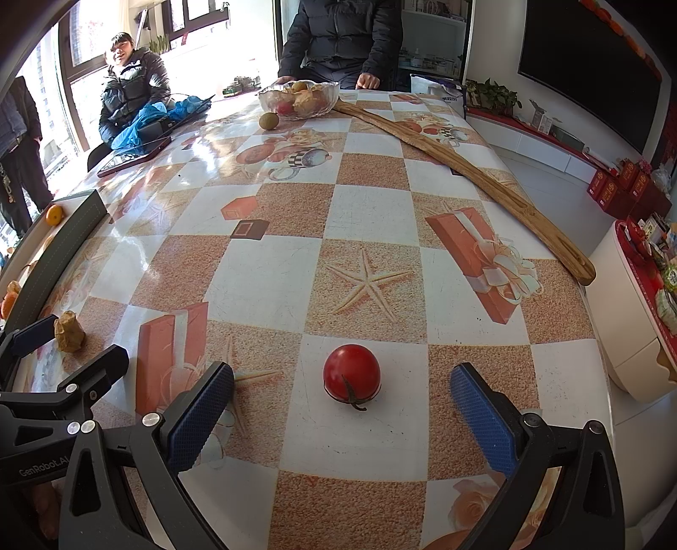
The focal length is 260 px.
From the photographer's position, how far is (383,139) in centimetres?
26.6

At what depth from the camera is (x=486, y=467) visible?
8.2 cm

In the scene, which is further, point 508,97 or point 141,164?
point 508,97

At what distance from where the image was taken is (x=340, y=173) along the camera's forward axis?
213 mm

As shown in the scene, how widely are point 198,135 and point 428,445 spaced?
1.514 feet

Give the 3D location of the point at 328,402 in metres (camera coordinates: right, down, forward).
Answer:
(-0.005, 0.049, 0.106)

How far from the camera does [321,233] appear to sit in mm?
166

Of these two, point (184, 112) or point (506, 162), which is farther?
point (506, 162)

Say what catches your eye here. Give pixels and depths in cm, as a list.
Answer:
- phone (135,156): 29.8 cm
- glossy round red tomato (351,372): 9.7 cm

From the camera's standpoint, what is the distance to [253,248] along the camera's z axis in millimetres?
159

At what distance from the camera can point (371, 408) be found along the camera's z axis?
104mm

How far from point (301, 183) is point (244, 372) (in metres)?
0.16

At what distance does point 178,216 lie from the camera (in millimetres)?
185

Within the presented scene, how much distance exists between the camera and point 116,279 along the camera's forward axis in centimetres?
14.6

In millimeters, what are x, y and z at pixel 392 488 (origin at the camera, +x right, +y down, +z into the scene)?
(21, 81, 82)

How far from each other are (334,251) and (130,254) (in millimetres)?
168

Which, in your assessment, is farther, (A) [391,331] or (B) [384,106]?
(B) [384,106]

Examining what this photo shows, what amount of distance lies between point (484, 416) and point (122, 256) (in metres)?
0.26
